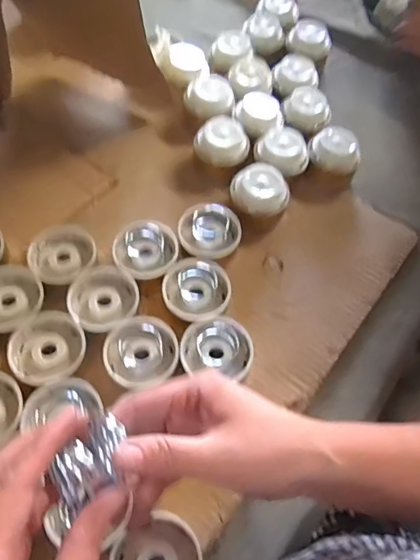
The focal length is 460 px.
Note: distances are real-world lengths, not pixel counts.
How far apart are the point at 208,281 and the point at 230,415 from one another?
22.2 cm

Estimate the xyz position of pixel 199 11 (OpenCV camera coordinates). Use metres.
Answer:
(-0.016, -0.427, 0.747)

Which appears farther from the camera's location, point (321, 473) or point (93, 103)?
point (93, 103)

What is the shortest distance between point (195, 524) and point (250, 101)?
477 millimetres

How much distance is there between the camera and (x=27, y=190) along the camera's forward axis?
21.60 inches

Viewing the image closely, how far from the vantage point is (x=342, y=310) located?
494 millimetres

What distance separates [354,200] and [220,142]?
183 mm

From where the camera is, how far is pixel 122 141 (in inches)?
23.31

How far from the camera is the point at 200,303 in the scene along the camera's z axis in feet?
1.544

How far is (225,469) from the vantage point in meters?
0.247

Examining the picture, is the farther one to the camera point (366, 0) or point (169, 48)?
point (366, 0)

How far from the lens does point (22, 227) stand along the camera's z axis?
0.521 meters

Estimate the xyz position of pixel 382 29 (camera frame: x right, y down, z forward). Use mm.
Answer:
(279, -405, 753)

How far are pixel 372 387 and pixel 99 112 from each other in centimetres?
47.3

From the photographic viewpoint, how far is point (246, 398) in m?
0.278

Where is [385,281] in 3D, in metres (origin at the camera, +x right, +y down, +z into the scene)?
(0.196, 0.001, 0.516)

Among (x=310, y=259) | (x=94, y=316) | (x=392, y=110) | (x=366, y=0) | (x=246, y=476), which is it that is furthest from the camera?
(x=366, y=0)

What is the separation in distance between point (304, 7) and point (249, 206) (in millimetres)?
481

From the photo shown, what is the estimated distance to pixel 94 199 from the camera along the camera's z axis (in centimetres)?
55.1

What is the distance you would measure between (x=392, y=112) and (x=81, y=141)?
0.438 m

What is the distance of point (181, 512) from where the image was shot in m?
0.380

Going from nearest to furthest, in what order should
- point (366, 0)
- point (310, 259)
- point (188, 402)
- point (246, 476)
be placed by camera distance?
1. point (246, 476)
2. point (188, 402)
3. point (310, 259)
4. point (366, 0)
